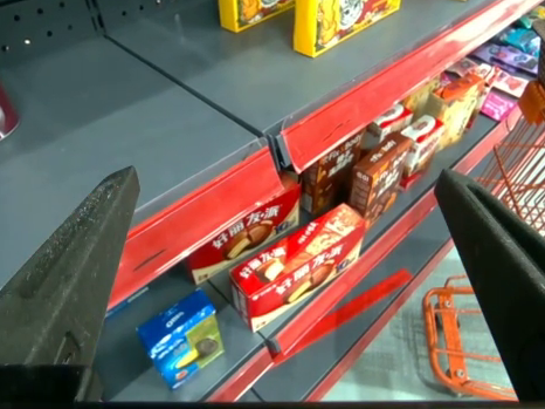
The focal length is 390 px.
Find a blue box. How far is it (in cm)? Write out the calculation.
Location: (180, 336)
Opposite edges: (152, 360), (215, 320)
Apparent size = sqrt((215 - 152)^2 + (360 - 320)^2) = 75 px
Actual size: about 9.1 cm
Distance from the camera = focal length * actual size / apparent size = 390 * 9.1 / 75 = 47.3 cm
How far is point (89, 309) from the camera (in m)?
0.089
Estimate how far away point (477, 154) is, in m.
0.865
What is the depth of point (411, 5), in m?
0.472
